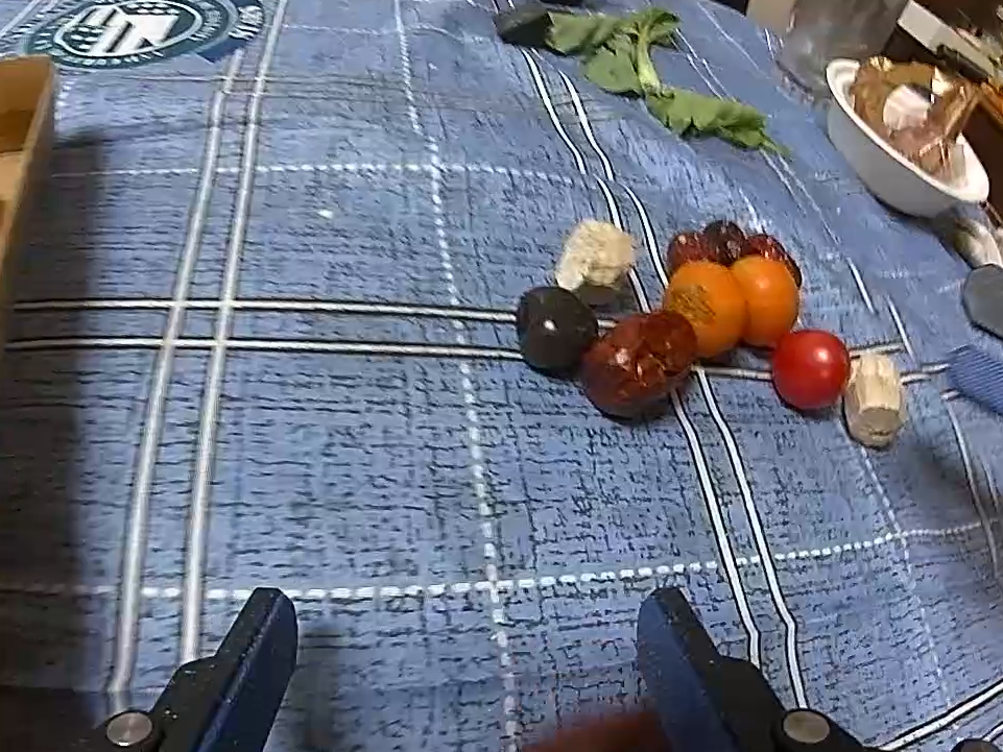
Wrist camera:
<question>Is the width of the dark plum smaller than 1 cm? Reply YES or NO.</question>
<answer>NO.</answer>
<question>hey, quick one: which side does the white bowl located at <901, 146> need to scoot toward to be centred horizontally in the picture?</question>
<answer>Left.</answer>
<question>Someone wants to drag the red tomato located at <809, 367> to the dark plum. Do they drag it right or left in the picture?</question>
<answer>Left.</answer>
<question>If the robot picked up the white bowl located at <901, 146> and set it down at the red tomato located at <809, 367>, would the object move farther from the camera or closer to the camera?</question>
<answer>Closer.</answer>
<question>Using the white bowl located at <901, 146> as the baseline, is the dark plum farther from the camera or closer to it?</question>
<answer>Closer.</answer>
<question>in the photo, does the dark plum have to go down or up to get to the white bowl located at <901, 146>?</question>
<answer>Up.</answer>
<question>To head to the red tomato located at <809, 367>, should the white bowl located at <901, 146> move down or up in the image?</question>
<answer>Down.</answer>
